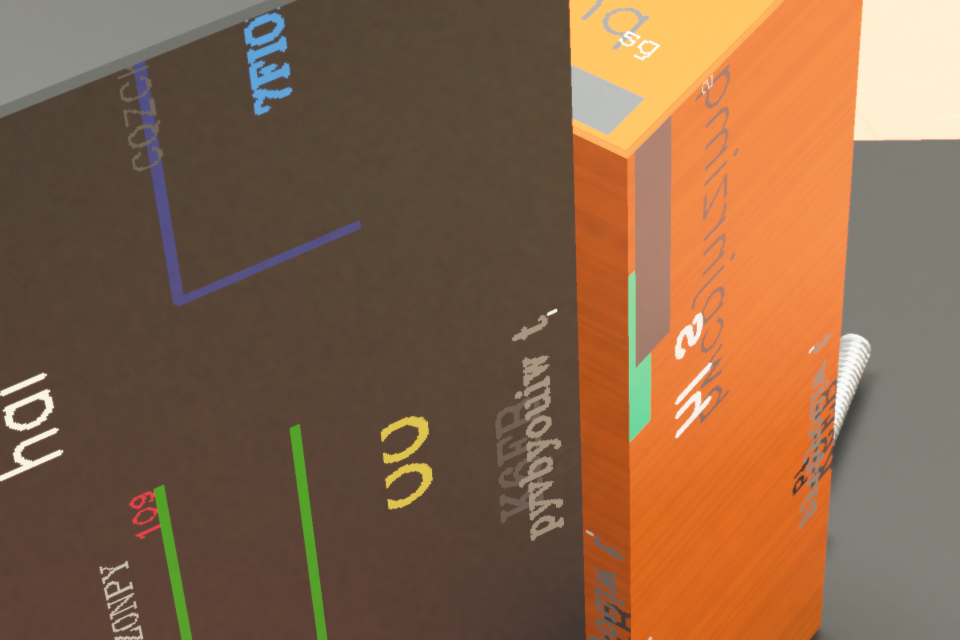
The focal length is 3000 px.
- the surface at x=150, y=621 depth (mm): 362
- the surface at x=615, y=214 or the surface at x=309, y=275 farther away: surface at x=615, y=214
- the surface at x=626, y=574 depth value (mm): 538
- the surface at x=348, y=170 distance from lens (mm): 329
